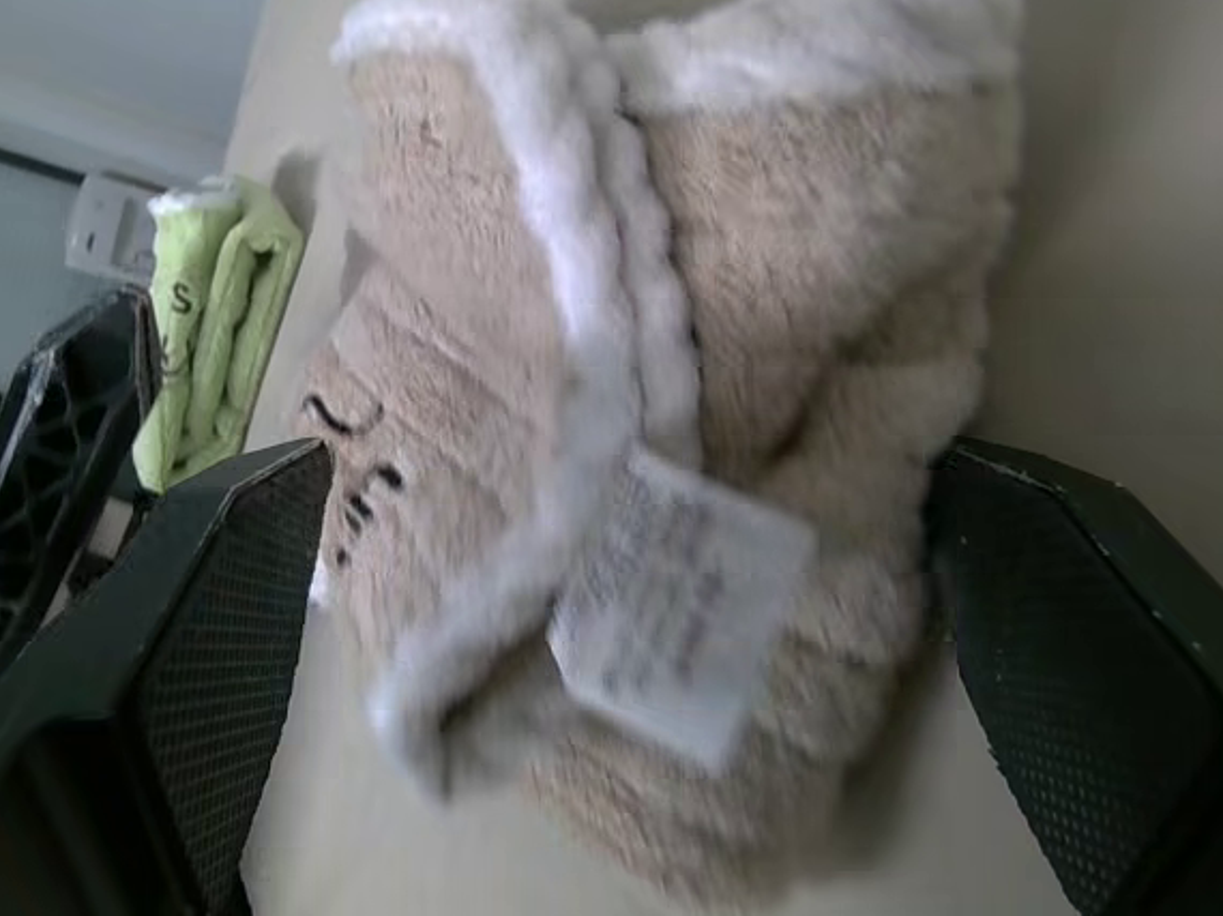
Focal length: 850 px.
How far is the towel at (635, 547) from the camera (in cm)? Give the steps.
Actual size: about 8.9 cm
Endpoints: (608, 850), (683, 21)
Apparent size = sqrt((683 - 608)^2 + (850 - 21)^2) = 832 px
Depth = focal length * actual size / apparent size = 850 * 8.9 / 832 = 9.1 cm
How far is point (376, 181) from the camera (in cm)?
12.5
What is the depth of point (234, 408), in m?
0.389
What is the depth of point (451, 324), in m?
0.117
